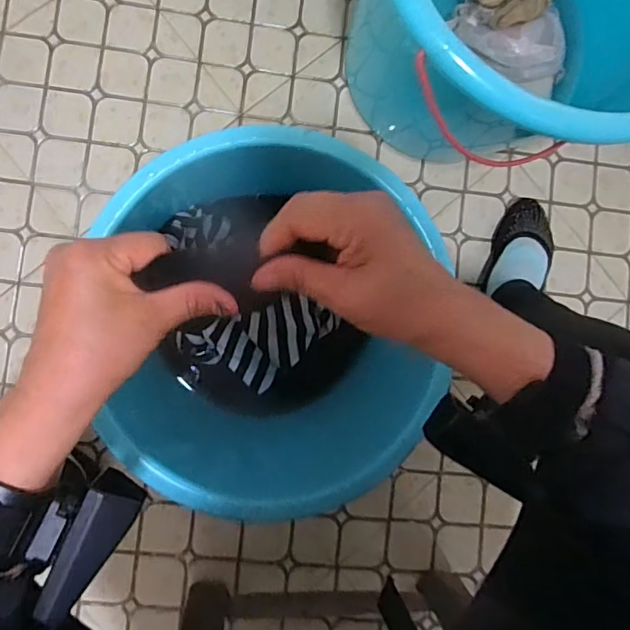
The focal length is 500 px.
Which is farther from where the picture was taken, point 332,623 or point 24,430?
point 332,623

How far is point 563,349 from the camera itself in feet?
1.955

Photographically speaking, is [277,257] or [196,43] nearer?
[277,257]

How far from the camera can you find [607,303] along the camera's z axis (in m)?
0.831

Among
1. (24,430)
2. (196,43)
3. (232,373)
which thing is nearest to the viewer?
(24,430)

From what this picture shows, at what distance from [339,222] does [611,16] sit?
22.56 inches

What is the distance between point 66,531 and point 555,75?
74.4 cm

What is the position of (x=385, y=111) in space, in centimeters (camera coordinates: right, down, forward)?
(10.3, -30.7, 71.8)

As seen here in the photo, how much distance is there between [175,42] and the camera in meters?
0.683

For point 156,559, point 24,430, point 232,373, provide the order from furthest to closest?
1. point 156,559
2. point 232,373
3. point 24,430

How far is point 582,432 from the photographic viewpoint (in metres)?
0.280

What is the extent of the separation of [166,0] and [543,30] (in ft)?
1.760

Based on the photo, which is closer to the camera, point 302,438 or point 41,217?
point 302,438

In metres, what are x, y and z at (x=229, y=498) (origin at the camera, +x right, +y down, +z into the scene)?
(-0.075, 0.150, 0.452)

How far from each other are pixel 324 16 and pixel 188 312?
0.634 m

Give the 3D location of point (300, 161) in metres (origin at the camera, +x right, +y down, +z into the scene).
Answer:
(-0.019, -0.182, 0.563)

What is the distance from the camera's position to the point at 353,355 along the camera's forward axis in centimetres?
63.0

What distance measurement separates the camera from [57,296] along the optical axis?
0.826ft

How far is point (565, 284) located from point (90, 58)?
79.8cm

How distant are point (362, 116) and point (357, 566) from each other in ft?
2.200

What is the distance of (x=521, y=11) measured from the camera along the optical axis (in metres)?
0.617

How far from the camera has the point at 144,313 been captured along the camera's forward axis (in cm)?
27.1

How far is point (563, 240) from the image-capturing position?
812 millimetres
